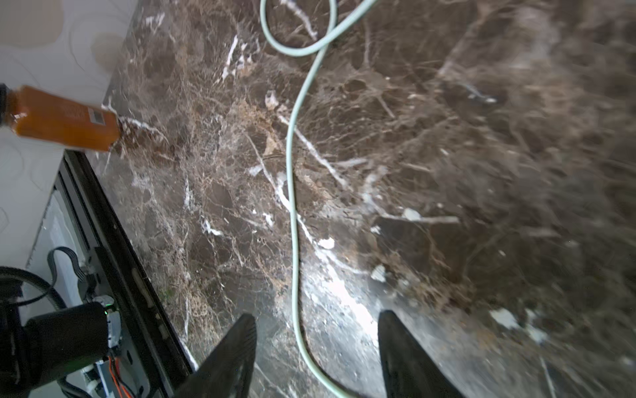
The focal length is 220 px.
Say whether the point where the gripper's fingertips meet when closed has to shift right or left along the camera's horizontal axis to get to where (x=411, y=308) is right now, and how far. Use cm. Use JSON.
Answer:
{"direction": "right", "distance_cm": 5.6}

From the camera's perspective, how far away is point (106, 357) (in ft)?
0.833

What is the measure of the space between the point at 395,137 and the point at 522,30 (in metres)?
0.077

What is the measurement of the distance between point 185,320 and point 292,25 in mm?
272

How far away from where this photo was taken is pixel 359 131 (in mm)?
151

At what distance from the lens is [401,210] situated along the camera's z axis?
0.446 ft

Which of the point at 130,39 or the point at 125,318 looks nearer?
the point at 125,318

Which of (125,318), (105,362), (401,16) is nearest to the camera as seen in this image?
(401,16)

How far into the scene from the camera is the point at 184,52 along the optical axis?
0.249 metres

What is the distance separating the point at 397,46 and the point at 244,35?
0.144 meters

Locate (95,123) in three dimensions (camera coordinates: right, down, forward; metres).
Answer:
(-0.280, -0.086, 0.281)

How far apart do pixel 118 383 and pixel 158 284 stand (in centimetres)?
10.3

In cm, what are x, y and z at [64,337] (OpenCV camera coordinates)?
(-25.2, 13.2, 22.2)

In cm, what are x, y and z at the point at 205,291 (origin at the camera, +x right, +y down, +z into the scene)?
(-10.6, 8.4, 21.1)

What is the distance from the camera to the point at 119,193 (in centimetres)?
29.8

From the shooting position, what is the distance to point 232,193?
7.94 inches

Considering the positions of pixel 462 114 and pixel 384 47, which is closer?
pixel 462 114

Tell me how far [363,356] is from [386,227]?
0.254 feet

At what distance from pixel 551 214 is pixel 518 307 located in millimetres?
45

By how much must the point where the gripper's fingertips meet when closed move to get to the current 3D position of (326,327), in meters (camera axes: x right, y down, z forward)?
(0.007, 0.034, 0.059)

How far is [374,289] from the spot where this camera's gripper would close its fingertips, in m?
0.059

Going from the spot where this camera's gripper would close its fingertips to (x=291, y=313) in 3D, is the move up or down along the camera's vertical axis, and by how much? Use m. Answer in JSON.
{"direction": "down", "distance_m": 0.032}

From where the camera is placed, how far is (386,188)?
141mm

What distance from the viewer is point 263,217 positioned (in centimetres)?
18.4

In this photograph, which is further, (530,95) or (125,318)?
(125,318)

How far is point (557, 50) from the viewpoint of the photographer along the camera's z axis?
108 millimetres

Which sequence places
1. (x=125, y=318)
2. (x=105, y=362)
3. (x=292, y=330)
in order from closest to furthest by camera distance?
(x=292, y=330) → (x=125, y=318) → (x=105, y=362)
